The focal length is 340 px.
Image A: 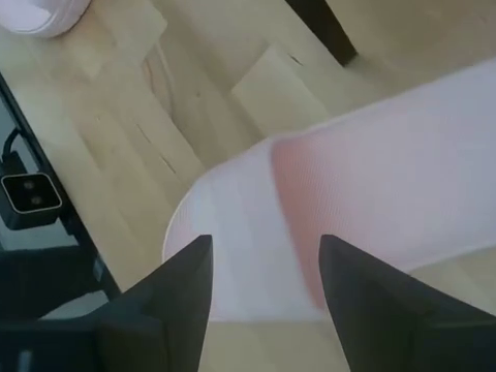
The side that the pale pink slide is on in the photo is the right.
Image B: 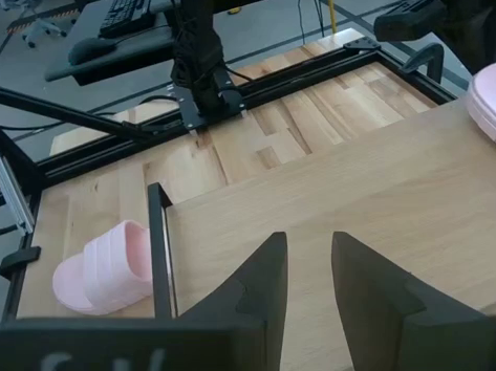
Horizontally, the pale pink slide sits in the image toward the left.
